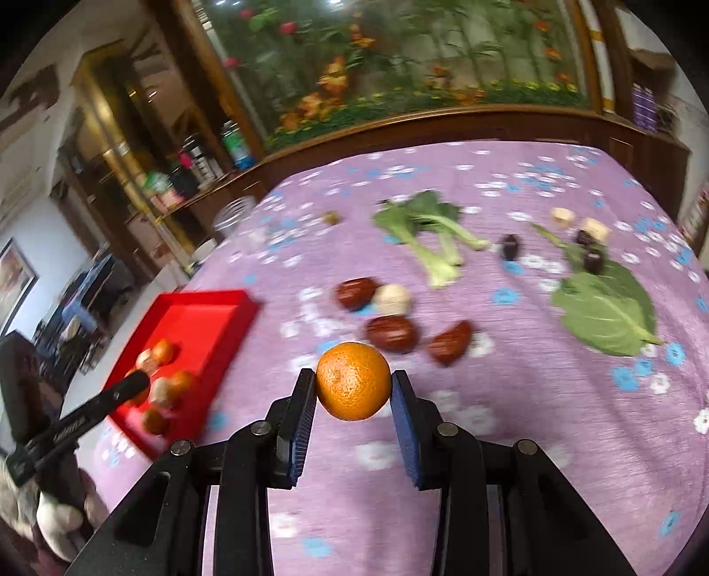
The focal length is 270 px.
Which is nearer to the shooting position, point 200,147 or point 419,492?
point 419,492

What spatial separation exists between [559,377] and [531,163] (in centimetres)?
41.9

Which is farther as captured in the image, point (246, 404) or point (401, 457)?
point (246, 404)

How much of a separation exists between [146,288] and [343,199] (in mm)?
3639

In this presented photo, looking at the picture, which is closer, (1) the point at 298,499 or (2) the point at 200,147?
(1) the point at 298,499

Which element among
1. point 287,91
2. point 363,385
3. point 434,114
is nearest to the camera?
point 363,385

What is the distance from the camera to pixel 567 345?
0.547 ft

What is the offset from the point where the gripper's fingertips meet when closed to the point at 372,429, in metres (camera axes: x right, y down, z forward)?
(0.016, 0.056, 0.059)

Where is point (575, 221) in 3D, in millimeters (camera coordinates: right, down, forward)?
(288, -108, 247)

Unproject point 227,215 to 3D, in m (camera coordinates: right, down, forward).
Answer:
(-0.216, -0.158, 0.425)

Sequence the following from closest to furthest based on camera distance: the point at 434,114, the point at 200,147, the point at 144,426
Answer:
the point at 144,426, the point at 434,114, the point at 200,147

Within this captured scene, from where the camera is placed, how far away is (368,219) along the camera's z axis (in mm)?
387

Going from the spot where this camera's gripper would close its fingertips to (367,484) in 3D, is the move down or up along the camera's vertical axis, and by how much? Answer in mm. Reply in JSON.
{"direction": "down", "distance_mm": 87}

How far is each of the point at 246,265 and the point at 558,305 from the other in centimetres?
44.4

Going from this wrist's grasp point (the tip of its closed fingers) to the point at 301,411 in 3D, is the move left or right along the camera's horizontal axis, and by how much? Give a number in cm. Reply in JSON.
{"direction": "left", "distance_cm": 1.8}

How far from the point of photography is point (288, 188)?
2.055ft

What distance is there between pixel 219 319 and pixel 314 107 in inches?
48.66

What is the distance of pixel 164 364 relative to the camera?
32.1 cm

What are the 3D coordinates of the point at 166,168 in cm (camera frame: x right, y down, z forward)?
(-147.4, -110.4, 160.7)

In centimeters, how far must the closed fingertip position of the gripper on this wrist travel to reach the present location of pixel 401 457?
8.5

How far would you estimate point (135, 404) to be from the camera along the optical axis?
27.6 centimetres

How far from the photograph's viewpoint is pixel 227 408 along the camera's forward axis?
246 mm

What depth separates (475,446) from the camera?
0.212ft

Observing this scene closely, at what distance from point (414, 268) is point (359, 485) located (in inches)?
8.47

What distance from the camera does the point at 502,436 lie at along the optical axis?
149 millimetres

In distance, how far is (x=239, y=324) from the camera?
0.994ft

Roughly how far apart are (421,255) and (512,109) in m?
1.108
